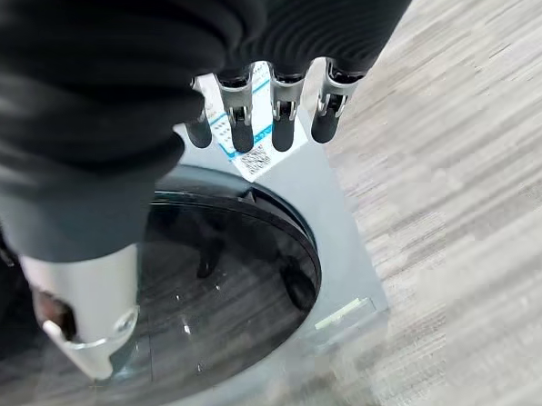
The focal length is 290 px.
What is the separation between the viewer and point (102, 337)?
3.84 inches

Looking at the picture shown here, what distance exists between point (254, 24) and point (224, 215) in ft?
0.60

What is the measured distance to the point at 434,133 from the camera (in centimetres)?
71.1

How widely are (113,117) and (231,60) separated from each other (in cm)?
3.8

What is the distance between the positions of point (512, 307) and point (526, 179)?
255 millimetres

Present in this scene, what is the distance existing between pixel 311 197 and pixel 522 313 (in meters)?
0.47

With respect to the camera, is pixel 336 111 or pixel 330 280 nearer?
pixel 336 111

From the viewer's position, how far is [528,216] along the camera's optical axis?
0.55m

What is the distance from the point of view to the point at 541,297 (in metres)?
0.48

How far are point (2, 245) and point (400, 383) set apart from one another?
591mm

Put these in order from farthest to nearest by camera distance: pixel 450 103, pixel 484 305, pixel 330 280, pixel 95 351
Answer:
1. pixel 450 103
2. pixel 484 305
3. pixel 330 280
4. pixel 95 351

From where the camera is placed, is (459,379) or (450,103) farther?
(450,103)

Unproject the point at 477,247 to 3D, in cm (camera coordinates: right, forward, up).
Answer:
(38.6, 55.6, -8.4)

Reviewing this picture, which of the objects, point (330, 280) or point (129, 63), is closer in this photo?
point (129, 63)

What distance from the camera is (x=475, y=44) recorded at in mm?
809

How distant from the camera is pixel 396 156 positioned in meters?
0.72

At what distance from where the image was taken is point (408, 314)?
0.55 meters

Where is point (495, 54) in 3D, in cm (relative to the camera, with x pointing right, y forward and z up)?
(56.7, 76.1, 37.5)

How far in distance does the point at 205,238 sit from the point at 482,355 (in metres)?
0.51

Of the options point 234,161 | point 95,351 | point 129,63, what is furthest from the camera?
point 234,161

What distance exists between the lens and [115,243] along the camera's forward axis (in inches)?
2.73

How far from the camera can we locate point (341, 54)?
0.08 metres

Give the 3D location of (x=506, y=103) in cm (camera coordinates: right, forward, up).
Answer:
(52.9, 67.8, 22.3)
